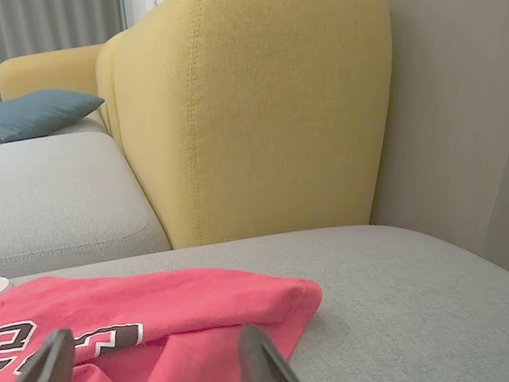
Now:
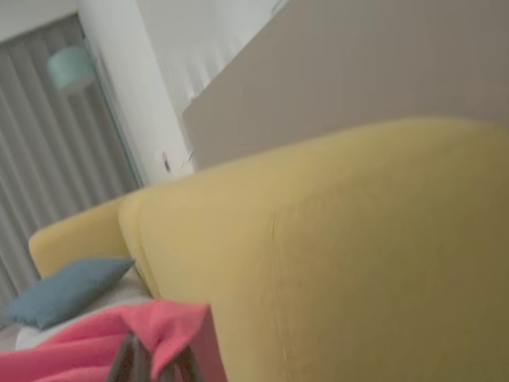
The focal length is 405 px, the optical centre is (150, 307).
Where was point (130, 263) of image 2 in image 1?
[99, 102]
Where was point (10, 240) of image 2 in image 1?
out of view
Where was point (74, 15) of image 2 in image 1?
out of view
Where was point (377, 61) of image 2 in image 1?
out of view
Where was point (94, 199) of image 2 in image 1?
[74, 43]
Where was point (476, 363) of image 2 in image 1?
[307, 129]
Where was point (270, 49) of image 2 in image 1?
out of view
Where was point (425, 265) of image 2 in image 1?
[289, 42]
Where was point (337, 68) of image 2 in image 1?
out of view
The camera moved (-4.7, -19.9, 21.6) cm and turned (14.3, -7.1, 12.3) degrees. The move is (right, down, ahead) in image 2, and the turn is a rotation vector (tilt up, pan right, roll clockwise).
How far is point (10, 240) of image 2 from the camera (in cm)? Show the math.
Same point in image 1: out of view, so can't triangulate
Depth ≈ 349.2 cm
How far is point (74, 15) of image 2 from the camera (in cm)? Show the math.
Same point in image 1: out of view, so can't triangulate
Depth ≈ 313.9 cm
